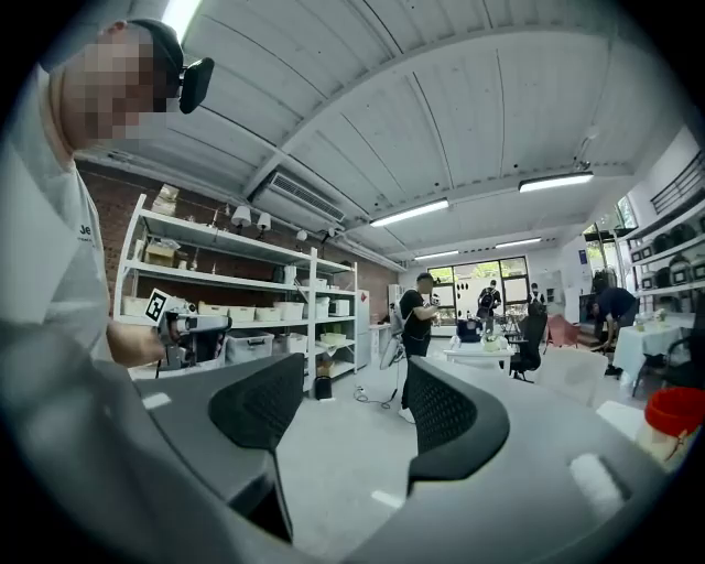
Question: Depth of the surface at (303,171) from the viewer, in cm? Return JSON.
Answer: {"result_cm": 195.3}

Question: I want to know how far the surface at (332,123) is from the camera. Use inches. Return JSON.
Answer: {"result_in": 51.2}

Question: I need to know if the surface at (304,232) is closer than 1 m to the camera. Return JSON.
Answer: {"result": false}

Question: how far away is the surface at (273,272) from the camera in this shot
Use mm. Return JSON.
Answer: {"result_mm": 1870}

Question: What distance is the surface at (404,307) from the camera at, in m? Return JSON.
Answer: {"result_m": 1.779}

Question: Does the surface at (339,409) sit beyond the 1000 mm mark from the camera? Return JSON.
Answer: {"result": true}

